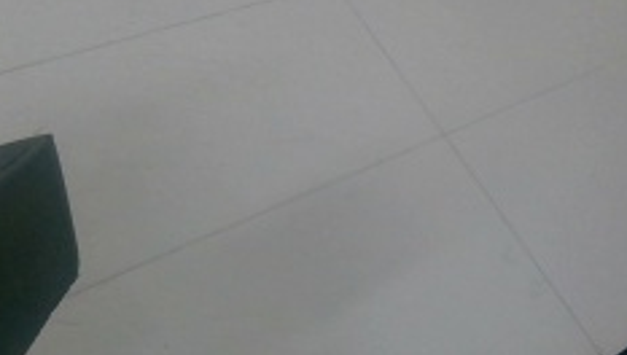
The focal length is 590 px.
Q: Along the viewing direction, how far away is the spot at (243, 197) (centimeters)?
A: Approximately 21.7 centimeters
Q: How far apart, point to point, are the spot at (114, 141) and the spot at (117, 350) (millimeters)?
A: Approximately 78 millimeters
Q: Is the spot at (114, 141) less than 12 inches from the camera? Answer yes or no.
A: Yes
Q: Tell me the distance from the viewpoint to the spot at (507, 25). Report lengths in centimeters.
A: Approximately 29.0 centimeters
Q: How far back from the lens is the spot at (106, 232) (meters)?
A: Approximately 0.201 meters
